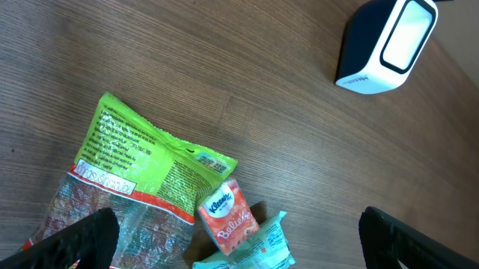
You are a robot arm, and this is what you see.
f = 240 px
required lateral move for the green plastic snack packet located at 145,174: Left
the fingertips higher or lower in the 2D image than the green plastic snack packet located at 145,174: Lower
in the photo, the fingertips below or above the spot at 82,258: Above
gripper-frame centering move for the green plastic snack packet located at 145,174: Left by 0.081 metres, down by 0.051 metres
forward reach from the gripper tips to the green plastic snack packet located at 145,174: 0.102 metres
